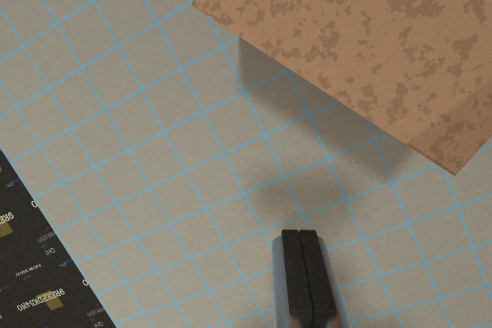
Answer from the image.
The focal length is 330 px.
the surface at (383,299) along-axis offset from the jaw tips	54 mm.
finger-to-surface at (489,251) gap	128 mm.
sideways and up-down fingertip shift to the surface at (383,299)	Right 60 mm and down 77 mm.
